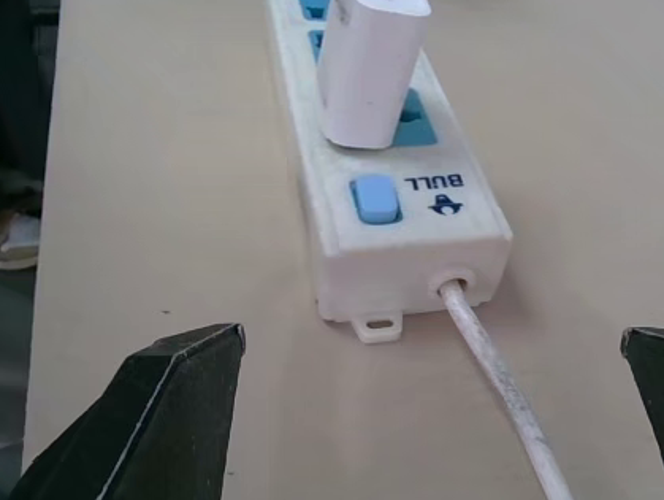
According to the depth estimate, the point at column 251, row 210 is 22.9 cm from the camera.
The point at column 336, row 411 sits 17.5 cm from the camera.
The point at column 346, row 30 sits 17.7 cm from the camera.
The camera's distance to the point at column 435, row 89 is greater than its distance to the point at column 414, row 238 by 4.8 cm.
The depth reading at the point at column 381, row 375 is 18.5 cm.
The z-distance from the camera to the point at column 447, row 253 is 17.7 cm.
